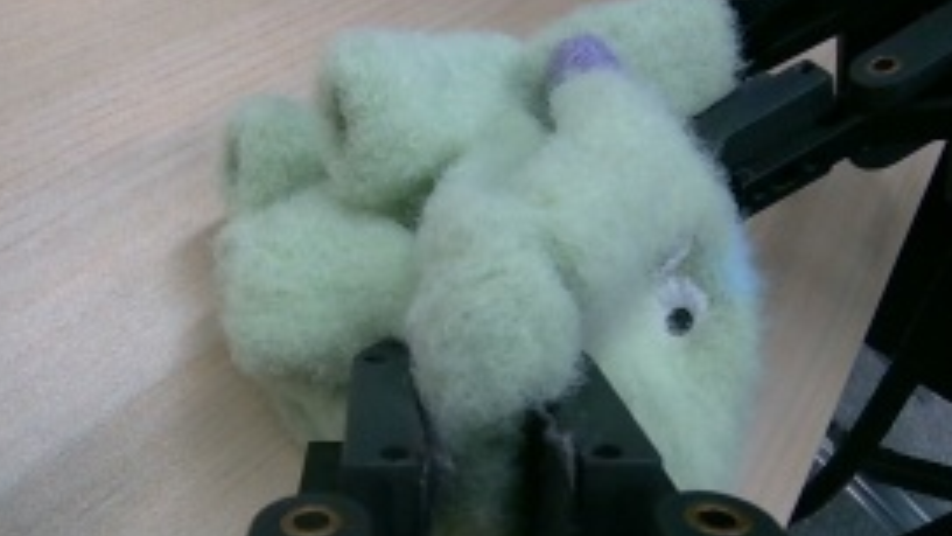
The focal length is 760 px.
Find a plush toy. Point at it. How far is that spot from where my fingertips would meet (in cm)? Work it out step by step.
Where the fingertips would meet: pixel (470, 397), depth ≈ 11.4 cm
Plush toy: pixel (481, 208), depth ≈ 8.5 cm
Forward = object depth - fingertip depth = 8.5 - 11.4 = -2.9 cm
Right of the fingertips ≈ -0.1 cm
Down from the fingertips ≈ -2.3 cm
Total distance = √(forward² + right² + down²) = √((-2.9)² + (-0.1)² + (-2.3)²) = 3.7 cm
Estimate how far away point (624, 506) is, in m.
0.071
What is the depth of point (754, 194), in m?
0.140
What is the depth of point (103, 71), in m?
0.141
